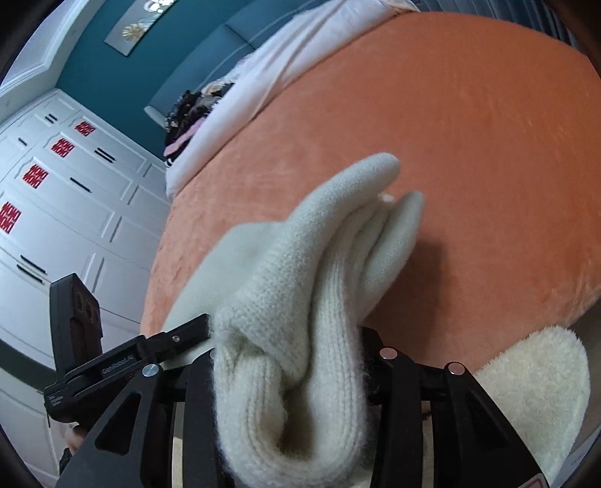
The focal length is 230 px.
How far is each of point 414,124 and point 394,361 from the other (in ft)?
1.187

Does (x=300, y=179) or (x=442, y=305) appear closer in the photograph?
(x=442, y=305)

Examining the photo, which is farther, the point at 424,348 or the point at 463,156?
the point at 463,156

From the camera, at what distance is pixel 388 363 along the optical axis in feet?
0.230

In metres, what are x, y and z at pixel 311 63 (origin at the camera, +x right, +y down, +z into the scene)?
(0.036, -0.849, 0.791)

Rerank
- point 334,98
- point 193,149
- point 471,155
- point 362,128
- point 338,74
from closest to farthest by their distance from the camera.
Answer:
point 471,155
point 362,128
point 334,98
point 338,74
point 193,149

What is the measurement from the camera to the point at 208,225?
0.601 m

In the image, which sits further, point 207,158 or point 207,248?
point 207,158

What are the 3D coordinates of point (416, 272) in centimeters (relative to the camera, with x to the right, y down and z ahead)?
(11.2, 2.0, 21.2)

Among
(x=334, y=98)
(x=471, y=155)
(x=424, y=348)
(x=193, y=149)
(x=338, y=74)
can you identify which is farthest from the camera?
(x=193, y=149)

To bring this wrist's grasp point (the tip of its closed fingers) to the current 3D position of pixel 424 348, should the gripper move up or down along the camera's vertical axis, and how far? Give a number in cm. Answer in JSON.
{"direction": "down", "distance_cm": 4.9}

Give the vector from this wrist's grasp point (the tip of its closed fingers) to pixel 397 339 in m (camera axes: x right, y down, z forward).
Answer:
(0.087, 0.045, 0.066)

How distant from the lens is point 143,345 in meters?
0.119

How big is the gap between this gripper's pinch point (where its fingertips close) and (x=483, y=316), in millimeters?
158

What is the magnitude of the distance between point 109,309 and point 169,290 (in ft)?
2.695

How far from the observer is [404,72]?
1.273ft

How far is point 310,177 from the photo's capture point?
0.398 m

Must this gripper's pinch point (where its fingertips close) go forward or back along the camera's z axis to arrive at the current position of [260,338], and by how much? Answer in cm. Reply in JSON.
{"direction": "back", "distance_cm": 6.1}

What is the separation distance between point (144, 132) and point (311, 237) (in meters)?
2.389

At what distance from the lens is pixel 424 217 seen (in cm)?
23.0

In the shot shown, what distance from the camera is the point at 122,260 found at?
1.169 m

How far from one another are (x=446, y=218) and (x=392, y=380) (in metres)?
0.210

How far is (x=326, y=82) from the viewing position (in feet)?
1.999

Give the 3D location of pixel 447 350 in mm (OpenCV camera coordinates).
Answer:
(125, 85, 161)

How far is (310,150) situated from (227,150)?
22.55 inches

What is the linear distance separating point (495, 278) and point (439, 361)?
91 millimetres

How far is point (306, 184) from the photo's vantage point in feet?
1.298
